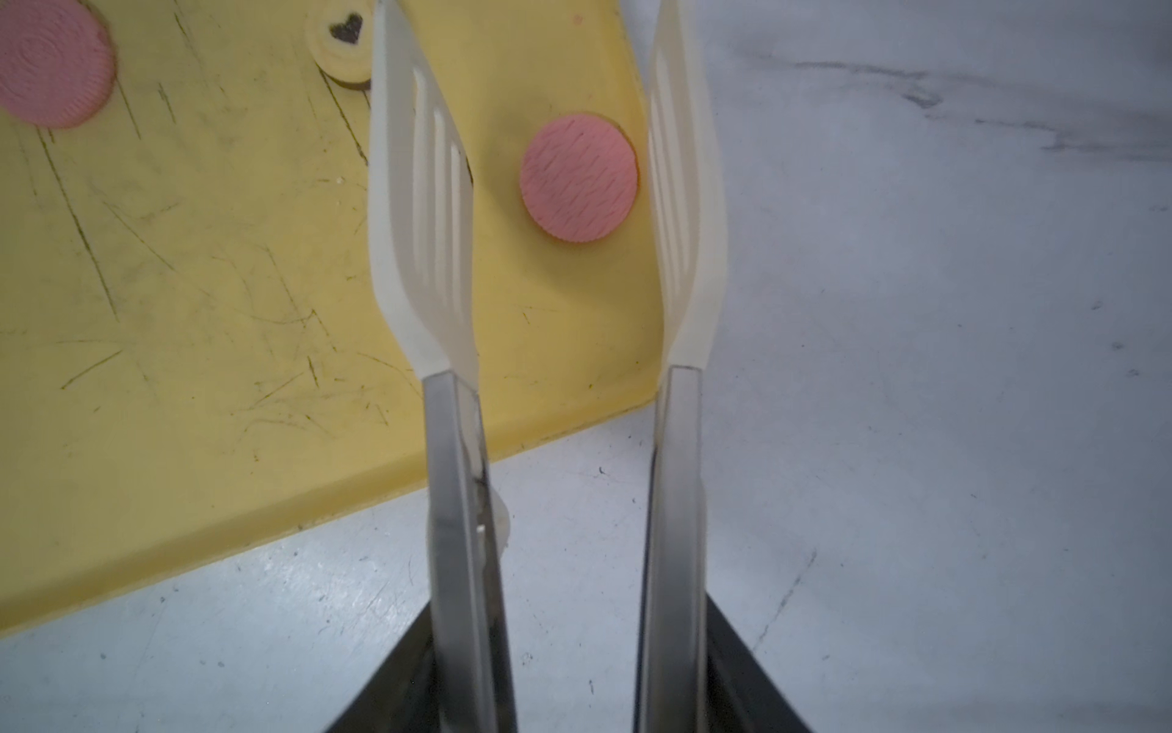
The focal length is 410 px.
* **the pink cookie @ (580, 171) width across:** 42 mm
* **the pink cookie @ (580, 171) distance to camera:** 148 mm
